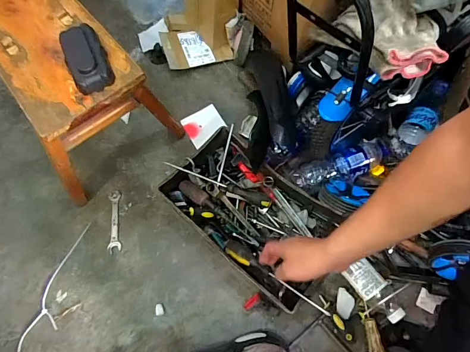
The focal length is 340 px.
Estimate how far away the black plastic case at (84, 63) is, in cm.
45.6
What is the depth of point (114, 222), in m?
0.782
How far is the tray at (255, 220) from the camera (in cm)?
73.0
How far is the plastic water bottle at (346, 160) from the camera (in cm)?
72.6
